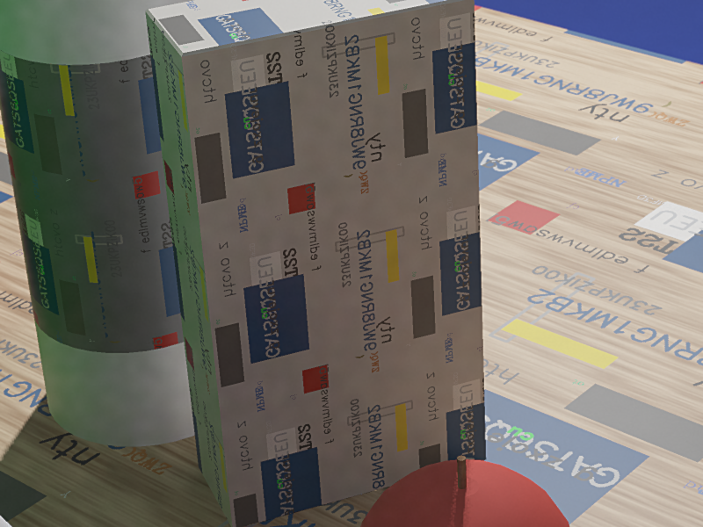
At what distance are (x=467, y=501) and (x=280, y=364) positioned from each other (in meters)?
0.098

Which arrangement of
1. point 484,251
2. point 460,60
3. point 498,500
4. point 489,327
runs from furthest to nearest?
1. point 484,251
2. point 489,327
3. point 460,60
4. point 498,500

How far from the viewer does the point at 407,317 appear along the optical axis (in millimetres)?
634

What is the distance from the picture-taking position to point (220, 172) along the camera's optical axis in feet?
1.916

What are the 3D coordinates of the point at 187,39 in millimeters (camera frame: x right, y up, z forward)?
(-49, 67, 571)

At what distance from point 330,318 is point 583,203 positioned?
242 millimetres

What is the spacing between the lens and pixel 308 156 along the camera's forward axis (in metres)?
0.592

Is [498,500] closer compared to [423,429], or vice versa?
[498,500]

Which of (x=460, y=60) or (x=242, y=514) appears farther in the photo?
(x=242, y=514)

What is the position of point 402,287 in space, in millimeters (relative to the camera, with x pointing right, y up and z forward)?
(17, -8, 628)

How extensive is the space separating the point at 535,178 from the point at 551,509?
1.038 feet

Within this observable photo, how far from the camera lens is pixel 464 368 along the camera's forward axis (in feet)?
2.139

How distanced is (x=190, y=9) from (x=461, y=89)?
0.088m

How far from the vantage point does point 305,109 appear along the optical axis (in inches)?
23.02

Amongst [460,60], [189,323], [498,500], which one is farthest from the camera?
[189,323]

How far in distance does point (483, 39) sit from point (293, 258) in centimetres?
41.4

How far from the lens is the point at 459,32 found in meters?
0.592

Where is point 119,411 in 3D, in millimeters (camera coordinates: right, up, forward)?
(-83, -53, 687)

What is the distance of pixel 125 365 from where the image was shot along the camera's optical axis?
677 mm

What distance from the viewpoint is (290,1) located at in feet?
1.944

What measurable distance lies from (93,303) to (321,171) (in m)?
0.114

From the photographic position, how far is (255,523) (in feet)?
2.131

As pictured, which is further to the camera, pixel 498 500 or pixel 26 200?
pixel 26 200
